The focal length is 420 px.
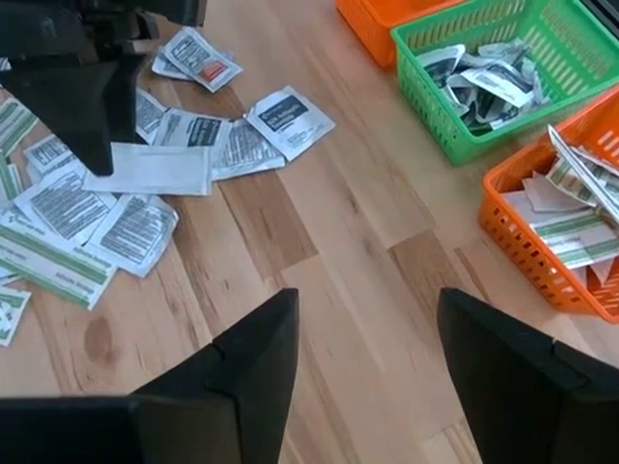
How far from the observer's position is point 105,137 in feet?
0.866

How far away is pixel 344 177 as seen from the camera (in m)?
0.319

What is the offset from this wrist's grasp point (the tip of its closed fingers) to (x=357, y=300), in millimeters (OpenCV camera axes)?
(16, 28, 175)

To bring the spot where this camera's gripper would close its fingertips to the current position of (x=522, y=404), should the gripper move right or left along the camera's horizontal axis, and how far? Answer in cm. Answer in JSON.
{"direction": "right", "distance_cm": 1.8}

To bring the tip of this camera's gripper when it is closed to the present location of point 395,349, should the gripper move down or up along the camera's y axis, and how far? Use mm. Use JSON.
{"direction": "down", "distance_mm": 59}

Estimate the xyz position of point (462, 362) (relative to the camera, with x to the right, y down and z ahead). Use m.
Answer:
(0.033, 0.028, 0.088)

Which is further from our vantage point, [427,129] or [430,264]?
[427,129]

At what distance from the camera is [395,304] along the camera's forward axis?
28.1 cm

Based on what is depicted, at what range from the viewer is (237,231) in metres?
0.303

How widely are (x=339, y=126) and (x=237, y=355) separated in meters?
0.288

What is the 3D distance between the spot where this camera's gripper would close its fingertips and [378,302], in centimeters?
17.9

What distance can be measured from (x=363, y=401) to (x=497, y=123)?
215 millimetres

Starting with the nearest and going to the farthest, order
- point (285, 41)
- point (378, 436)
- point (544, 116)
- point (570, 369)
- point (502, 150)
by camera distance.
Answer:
point (570, 369) < point (378, 436) < point (544, 116) < point (502, 150) < point (285, 41)

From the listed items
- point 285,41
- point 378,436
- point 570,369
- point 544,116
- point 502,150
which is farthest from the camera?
point 285,41

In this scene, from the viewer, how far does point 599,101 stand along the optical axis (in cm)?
27.4

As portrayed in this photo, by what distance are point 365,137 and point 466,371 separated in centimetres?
26.7

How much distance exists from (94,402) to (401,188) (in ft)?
0.970

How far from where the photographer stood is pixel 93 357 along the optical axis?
10.68 inches

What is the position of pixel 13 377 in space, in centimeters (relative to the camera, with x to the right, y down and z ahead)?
(-18.3, 9.0, 26.7)

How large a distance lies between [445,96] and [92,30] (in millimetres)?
224

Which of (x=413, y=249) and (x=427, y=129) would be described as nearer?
(x=413, y=249)

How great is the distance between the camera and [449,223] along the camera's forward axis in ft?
0.994

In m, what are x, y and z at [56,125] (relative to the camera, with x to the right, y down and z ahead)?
(-0.149, -0.063, 0.254)

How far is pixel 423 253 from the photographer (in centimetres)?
29.5

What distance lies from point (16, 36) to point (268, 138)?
171 millimetres

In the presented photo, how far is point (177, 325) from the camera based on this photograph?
278 mm
